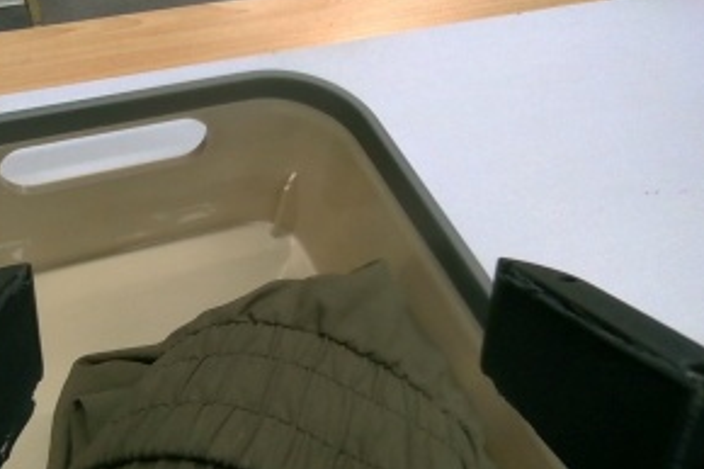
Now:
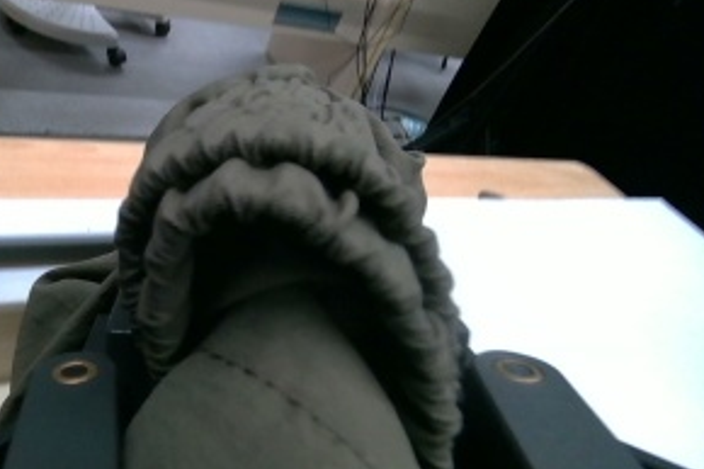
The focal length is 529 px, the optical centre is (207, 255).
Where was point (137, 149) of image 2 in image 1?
[188, 14]
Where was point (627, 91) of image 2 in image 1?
out of view
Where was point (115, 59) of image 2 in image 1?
out of view
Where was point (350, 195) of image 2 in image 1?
moved
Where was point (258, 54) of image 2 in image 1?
out of view
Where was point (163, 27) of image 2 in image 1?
out of view
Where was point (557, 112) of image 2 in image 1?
out of view
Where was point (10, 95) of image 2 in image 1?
out of view
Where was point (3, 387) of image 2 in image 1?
[67, 270]
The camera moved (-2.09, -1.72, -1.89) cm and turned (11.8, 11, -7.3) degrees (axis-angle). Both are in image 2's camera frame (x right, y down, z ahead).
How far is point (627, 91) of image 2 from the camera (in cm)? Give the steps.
Match in image 1: out of view, so can't triangulate
Estimated depth ≈ 129.4 cm
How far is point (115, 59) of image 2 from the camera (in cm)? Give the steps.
Match in image 1: out of view, so can't triangulate
Estimated depth ≈ 174.8 cm
